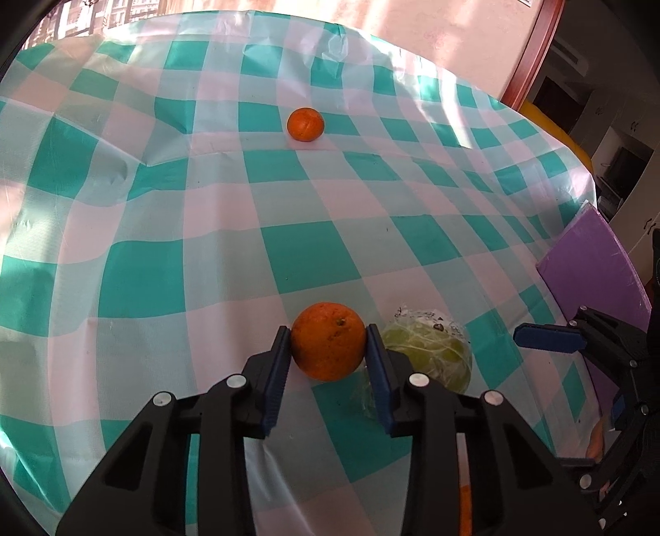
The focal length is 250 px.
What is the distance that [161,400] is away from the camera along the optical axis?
0.062 m

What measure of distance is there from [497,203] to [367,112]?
256mm

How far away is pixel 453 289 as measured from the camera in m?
0.185

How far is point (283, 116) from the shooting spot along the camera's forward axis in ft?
0.942

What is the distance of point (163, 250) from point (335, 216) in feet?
0.433

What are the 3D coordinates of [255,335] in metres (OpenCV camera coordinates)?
(-0.039, 0.034, 0.127)

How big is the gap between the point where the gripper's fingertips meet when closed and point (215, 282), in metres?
0.073

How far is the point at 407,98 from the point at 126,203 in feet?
1.526

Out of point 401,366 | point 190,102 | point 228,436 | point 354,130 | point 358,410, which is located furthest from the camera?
point 354,130

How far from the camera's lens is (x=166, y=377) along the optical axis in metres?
0.099

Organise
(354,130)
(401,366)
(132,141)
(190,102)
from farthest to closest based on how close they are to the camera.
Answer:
(354,130) → (190,102) → (132,141) → (401,366)

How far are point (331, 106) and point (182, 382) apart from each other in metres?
0.393

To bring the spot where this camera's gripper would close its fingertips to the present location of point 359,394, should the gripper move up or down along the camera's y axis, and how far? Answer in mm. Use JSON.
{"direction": "down", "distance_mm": 29}

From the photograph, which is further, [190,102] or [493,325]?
[190,102]

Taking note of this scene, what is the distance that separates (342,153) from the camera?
274mm

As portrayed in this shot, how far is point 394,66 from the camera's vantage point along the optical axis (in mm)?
340

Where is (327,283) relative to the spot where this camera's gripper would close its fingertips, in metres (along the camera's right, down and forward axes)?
(-0.001, -0.027, 0.029)

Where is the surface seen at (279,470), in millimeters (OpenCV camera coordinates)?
(-23, 91, 88)

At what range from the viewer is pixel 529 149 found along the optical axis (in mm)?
355

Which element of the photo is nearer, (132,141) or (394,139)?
(132,141)

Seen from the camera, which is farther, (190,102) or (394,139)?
(394,139)

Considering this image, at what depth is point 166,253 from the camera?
0.139m

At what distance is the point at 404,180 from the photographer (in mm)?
271

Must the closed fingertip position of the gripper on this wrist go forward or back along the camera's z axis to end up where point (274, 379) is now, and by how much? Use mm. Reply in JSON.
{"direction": "back", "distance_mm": 49}

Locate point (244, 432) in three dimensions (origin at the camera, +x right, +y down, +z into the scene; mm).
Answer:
(-26, 50, 64)

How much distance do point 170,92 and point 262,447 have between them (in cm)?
36.3

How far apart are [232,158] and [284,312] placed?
0.555 feet
